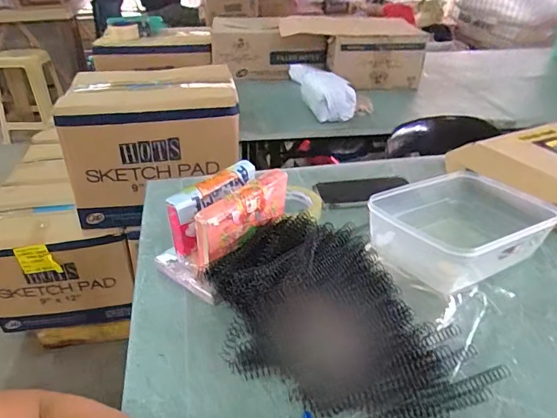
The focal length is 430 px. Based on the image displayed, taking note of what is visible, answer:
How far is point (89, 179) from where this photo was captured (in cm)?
121.2

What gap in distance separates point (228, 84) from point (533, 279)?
0.95m

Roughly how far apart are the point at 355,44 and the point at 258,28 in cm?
40.9

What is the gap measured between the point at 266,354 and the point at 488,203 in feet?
1.47

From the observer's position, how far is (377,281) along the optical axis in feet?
1.66

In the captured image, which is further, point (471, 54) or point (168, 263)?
point (471, 54)

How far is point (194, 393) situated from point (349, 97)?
3.708 feet

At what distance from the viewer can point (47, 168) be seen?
1685 mm

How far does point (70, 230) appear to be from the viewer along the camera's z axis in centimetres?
130.2

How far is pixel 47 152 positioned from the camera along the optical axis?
5.845ft

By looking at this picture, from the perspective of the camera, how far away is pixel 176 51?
5.990 feet

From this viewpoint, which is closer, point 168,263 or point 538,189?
point 168,263

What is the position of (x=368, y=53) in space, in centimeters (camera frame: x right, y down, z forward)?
(34.3, -59.8, 169.4)

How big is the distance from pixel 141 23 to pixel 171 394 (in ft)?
6.07

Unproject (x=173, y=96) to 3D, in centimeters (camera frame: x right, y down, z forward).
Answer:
(-30.0, -32.0, 120.5)

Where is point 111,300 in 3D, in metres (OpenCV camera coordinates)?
(-0.568, 0.309, 1.419)

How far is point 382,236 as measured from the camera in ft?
2.08

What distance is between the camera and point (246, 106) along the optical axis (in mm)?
1513

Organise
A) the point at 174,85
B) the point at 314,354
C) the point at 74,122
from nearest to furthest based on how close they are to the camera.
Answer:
the point at 314,354
the point at 74,122
the point at 174,85

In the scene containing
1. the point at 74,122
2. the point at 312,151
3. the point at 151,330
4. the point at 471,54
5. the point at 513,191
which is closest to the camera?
the point at 151,330

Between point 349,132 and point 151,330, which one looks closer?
point 151,330

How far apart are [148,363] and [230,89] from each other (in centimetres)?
88.8

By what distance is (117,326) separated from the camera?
5.034 feet
